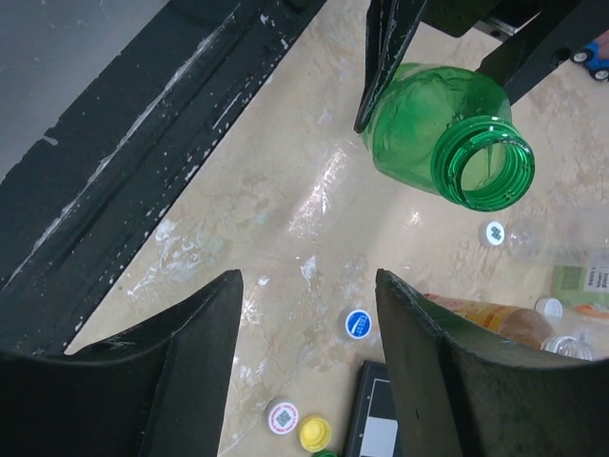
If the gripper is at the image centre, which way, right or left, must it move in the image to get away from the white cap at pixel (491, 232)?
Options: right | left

left

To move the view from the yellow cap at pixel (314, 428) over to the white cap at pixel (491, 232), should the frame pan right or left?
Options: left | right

right

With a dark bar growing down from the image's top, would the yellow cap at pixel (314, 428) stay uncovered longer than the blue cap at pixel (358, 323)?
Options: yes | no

yes

